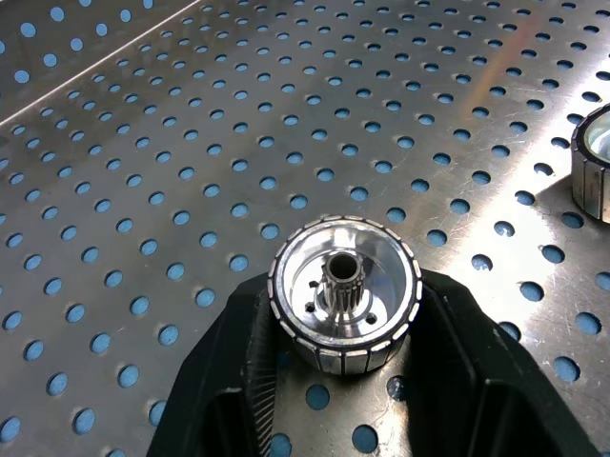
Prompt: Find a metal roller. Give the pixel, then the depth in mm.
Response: (345, 290), 88 mm

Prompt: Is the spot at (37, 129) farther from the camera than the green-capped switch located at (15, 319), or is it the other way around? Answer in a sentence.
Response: I can't answer that: there isn't a green-capped switch in the photo.

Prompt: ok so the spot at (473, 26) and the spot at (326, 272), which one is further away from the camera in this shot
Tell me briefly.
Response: The spot at (473, 26), I'd say.

